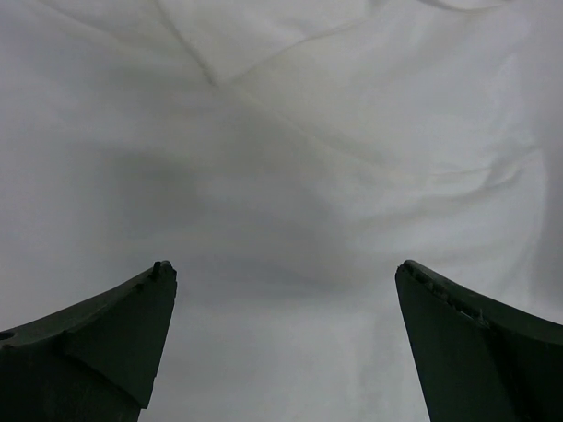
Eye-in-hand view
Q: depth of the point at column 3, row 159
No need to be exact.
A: 193 millimetres
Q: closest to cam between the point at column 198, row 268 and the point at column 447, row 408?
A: The point at column 447, row 408
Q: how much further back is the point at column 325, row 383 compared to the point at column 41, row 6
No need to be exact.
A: 55 millimetres
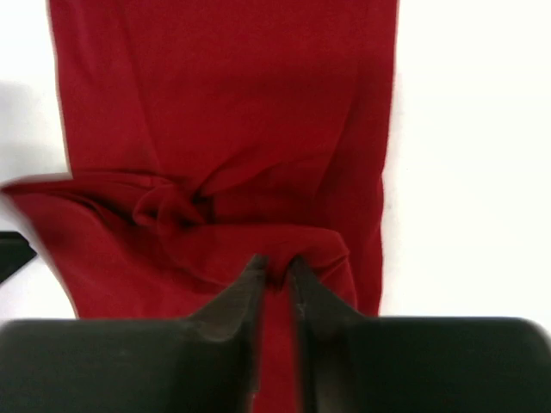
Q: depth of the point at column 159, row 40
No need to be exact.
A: 216 millimetres
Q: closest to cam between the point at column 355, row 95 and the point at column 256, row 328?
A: The point at column 256, row 328
